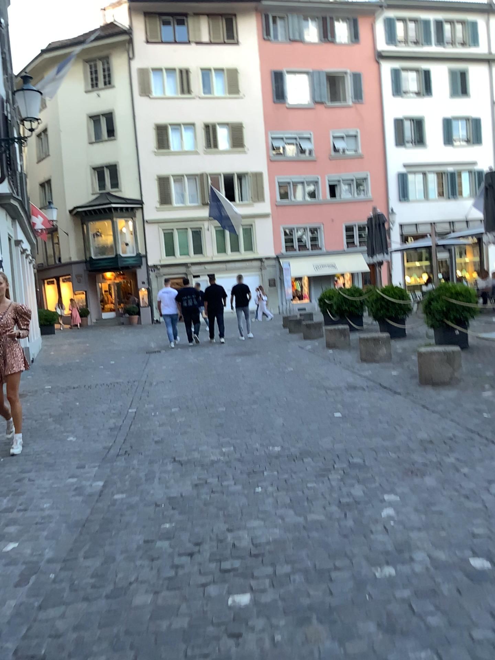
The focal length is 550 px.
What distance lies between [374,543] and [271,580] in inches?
22.2

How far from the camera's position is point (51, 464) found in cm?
447

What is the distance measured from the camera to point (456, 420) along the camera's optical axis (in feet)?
15.5

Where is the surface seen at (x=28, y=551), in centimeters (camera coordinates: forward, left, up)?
(294, 117, -123)

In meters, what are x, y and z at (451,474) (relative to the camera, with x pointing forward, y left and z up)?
(3.48, -1.30, -0.96)

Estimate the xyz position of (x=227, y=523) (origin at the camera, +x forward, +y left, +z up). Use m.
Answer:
(3.02, 0.11, -1.10)

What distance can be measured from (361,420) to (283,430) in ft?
2.40

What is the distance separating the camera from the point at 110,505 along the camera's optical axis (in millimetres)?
3488

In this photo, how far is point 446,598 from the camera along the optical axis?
7.08 feet

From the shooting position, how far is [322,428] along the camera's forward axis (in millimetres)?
4789

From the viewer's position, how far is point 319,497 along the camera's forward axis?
10.7 feet

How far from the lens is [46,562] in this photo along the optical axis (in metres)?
2.81

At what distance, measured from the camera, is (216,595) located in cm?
233

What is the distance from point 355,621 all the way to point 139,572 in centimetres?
107

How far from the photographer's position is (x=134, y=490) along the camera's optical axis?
372 cm
